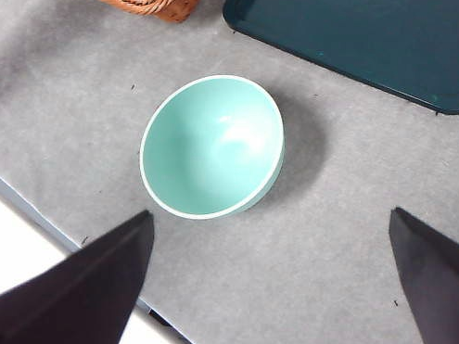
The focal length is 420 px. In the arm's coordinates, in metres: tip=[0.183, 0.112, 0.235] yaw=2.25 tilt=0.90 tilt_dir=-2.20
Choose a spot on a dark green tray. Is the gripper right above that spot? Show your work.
Dark green tray: at (414, 16)
Where the gripper would land: (362, 297)
Offset right in the image ≈ 0.069 m
Offset up in the image ≈ 0.235 m
Image right, in the arm's axes = (cos(yaw), sin(yaw)) = (cos(2.25), sin(2.25)) = (-0.628, 0.778)
Image up, in the arm's axes = (-sin(yaw), cos(yaw)) = (-0.778, -0.628)
Move = offset right × image right + offset up × image up = 0.069 × (-0.628, 0.778) + 0.235 × (-0.778, -0.628) = (-0.226, -0.094) m
Target = tip + move = (0.183, 0.112) + (-0.226, -0.094) = (-0.043, 0.018) m
Length of the move = √((-0.226)² + (-0.094)²) = 0.245 m
Lined up (within 0.02 m)? 0.245 ≥ 0.02, so no
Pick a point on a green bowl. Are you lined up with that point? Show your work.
Green bowl: at (213, 139)
Where the gripper would land: (362, 297)
Offset right in the image ≈ -0.120 m
Offset up in the image ≈ 0.134 m
Image right, in the arm's axes = (cos(yaw), sin(yaw)) = (cos(2.25), sin(2.25)) = (-0.628, 0.778)
Image up, in the arm's axes = (-sin(yaw), cos(yaw)) = (-0.778, -0.628)
Move = offset right × image right + offset up × image up = -0.120 × (-0.628, 0.778) + 0.134 × (-0.778, -0.628) = (-0.029, -0.178) m
Target = tip + move = (0.183, 0.112) + (-0.029, -0.178) = (0.154, -0.066) m
Length of the move = √((-0.029)² + (-0.178)²) = 0.180 m
Lined up (within 0.02 m)? 0.180 ≥ 0.02, so no
